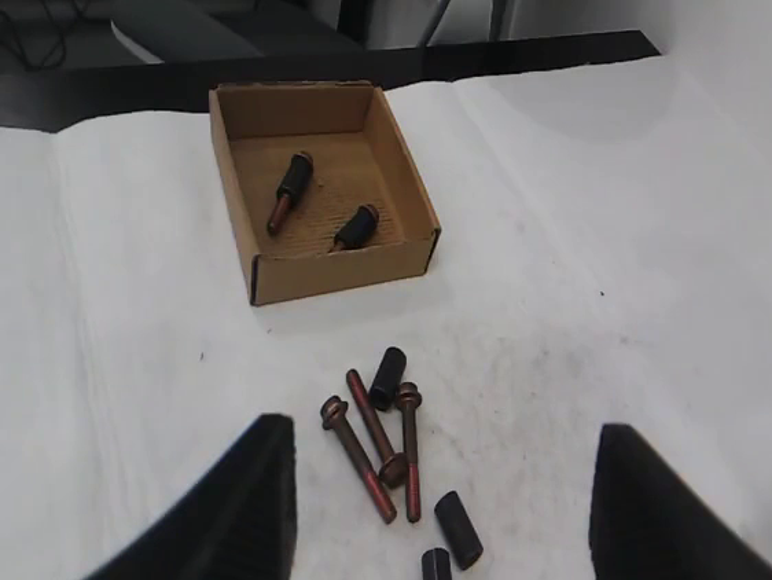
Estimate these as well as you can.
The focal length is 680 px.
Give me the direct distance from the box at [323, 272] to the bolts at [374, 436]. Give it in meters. 0.110 m
